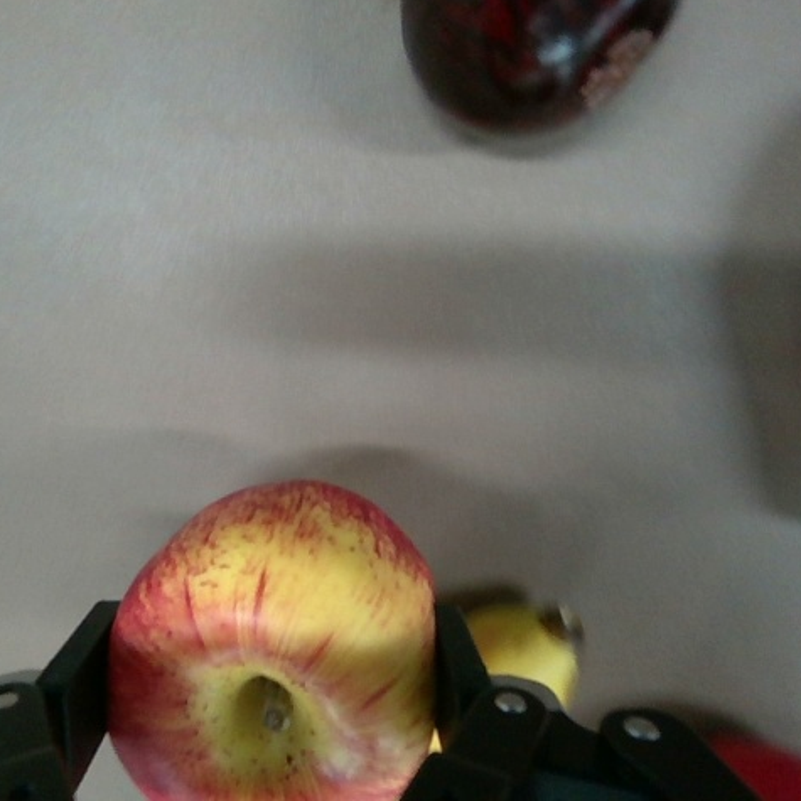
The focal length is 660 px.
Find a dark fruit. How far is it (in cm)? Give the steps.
Location: (508, 59)
Edges: (410, 62), (638, 62)
Span in the image = 638 − 410 = 228 px
Physical span ≈ 4.8 cm
Depth = focal length × physical span ÷ span in the image = 660 × 4.8 ÷ 228 = 13.9 cm
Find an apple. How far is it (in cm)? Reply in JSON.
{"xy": [272, 639], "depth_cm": 12.0}
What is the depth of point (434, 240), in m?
0.188
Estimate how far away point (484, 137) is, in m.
0.181
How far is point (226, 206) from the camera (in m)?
0.191
